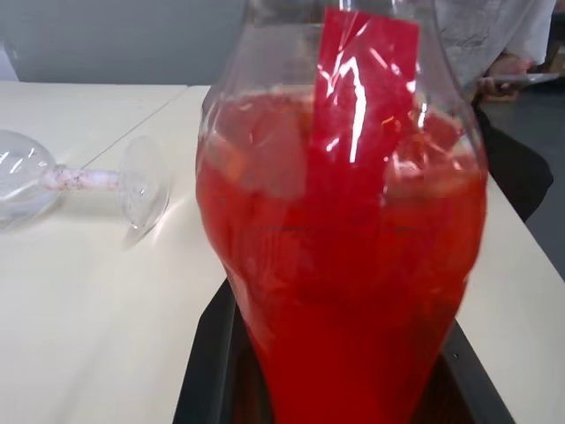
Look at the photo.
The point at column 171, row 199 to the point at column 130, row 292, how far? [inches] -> about 4.1 in
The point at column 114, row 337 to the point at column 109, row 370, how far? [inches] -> about 0.8 in
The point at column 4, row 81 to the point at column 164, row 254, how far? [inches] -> about 26.1 in
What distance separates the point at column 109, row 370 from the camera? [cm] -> about 17.2 cm
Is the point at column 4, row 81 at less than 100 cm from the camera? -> yep
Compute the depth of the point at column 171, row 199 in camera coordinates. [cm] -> about 29.7 cm
